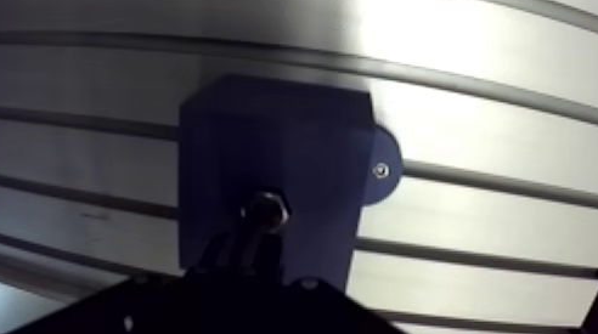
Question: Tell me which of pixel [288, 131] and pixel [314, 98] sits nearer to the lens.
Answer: The closer one is pixel [288, 131].

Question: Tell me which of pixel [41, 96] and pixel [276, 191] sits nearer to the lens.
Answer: The closer one is pixel [276, 191].

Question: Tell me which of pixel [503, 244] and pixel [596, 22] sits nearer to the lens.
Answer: The closer one is pixel [596, 22].

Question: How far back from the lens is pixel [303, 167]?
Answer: 177mm or so.

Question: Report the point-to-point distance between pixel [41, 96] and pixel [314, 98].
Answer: About 173mm, straight-line.

